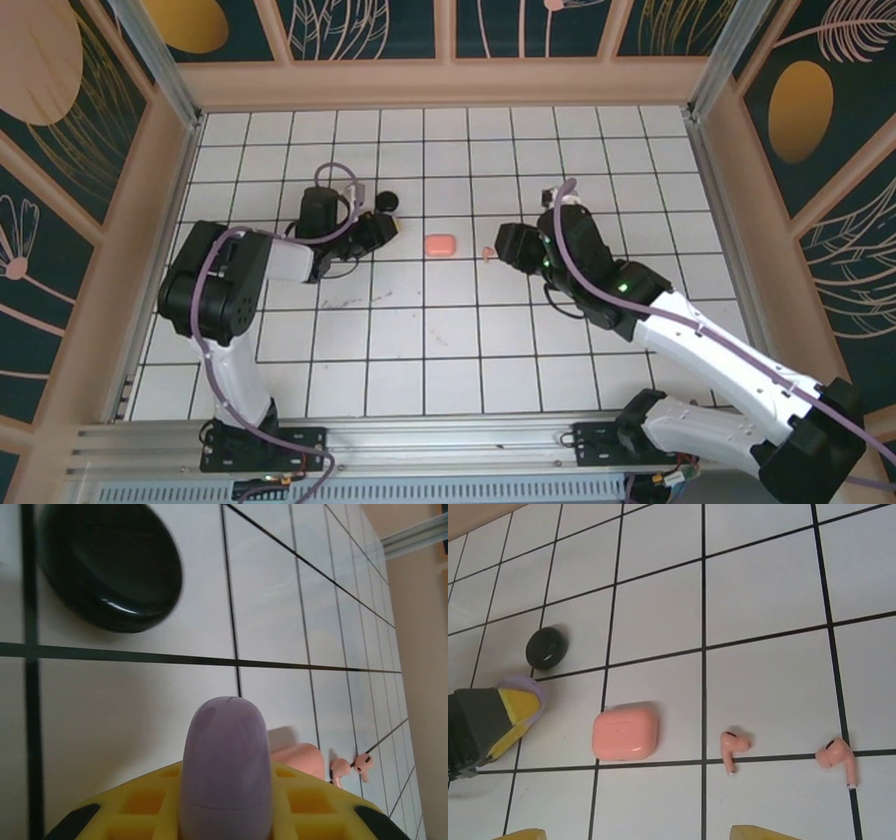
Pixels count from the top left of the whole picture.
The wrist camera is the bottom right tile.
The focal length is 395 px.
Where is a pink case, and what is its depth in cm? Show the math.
Pixel: (625, 731)
Endpoints: (592, 732), (660, 732)
Size in pixels = 660 - 592 = 68 px
Actual size: about 5.9 cm
Distance from the camera = focal length * actual size / size in pixels = 395 * 5.9 / 68 = 34.3 cm
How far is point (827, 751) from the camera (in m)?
0.257
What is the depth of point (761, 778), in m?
0.282
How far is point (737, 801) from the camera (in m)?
0.284
